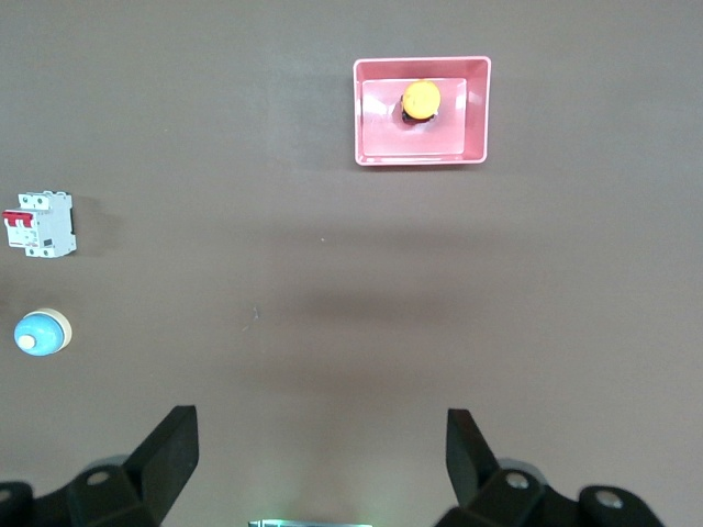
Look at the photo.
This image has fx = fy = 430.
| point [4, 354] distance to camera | 60.4 cm |
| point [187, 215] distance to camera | 55.4 cm |
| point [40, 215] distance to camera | 49.8 cm |
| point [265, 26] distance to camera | 50.0 cm |
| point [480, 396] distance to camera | 60.9 cm |
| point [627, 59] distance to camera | 50.3 cm |
